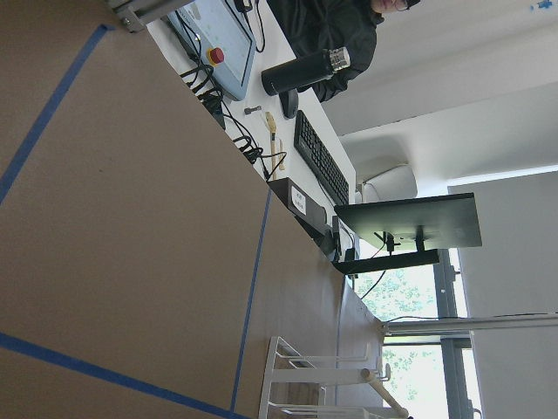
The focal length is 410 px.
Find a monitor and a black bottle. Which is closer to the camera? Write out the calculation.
Monitor: at (218, 25), depth ≈ 85.3 cm
Black bottle: at (315, 67), depth ≈ 101.0 cm
Depths: 85.3 < 101.0
Closer to the camera: monitor
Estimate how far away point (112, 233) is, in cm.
43.3
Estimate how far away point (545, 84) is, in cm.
193.6
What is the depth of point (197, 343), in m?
0.53
